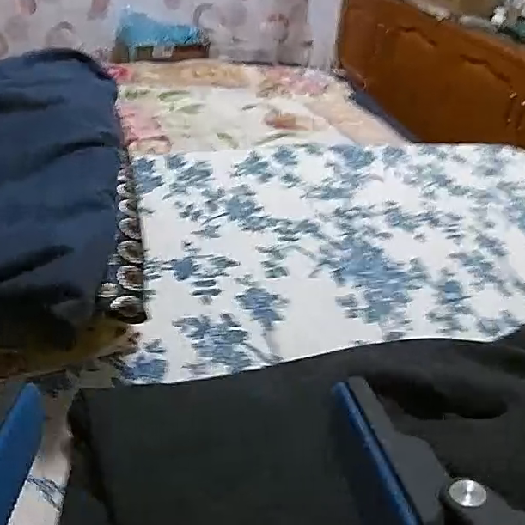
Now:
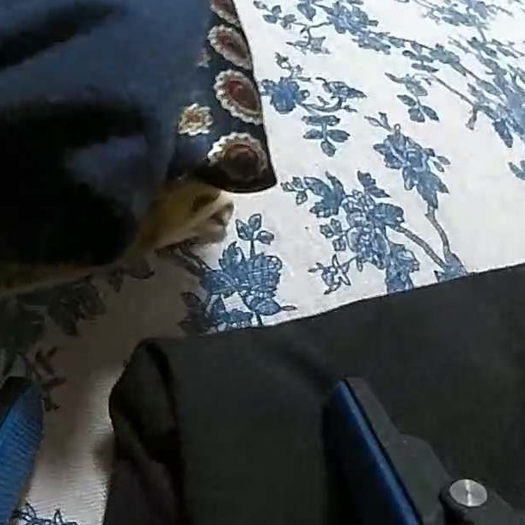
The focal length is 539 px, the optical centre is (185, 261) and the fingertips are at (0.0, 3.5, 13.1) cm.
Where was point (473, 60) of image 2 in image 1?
[330, 227]
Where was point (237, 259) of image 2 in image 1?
[142, 362]
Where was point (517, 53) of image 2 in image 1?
[374, 214]
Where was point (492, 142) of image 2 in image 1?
[327, 284]
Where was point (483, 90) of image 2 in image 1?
[331, 249]
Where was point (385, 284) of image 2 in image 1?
[227, 372]
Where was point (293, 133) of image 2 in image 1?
[185, 292]
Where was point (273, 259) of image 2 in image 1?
[163, 362]
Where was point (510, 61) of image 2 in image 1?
[365, 221]
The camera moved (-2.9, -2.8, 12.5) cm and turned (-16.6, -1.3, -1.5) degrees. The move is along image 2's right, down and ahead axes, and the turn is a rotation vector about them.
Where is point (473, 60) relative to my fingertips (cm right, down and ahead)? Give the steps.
In image 1: (330, 227)
Lens distortion: too large to triangulate
Depth by eye ≈ 22.4 cm
Right of the camera ≈ 14.1 cm
Down from the camera ≈ -9.9 cm
Offset = (right, down, depth) − fingertips = (14.1, -9.9, 22.4) − (0.0, 3.5, 13.1) = (14.1, -13.4, 9.3) cm
Would the fingertips close on that exact spot? no
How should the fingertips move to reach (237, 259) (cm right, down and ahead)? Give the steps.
In image 1: (142, 362)
Lens distortion: small
With the camera's turn undone = (142, 362) rotated by (16.6, 1.3, 1.5) degrees = (154, 203)
Shift in x = 154 − 237 = -83 px
Pixels from centre = 154 − 185 = -31 px
Depth = (focal length × move right − pixels from centre × move ahead) ÷ shift = (539 × (-2.9) − (-31) × 12.5) ÷ (-83) = (-1563.1 − (-387.5)) ÷ (-83) = -1175.6 ÷ (-83) = 14.2 cm
Right of the camera = (x − centre x) × depth ÷ focal length = (237 − 185) × 14.2 ÷ 539 = 1.4 cm
Down from the camera = (y − centre y) × depth ÷ focal length = (259 − 261) × 14.2 ÷ 539 = -0.1 cm
Offset = (right, down, depth) − fingertips = (1.4, -0.1, 14.2) − (0.0, 3.5, 13.1) = (1.4, -3.6, 1.1) cm
Would the fingertips close on that exact spot? no
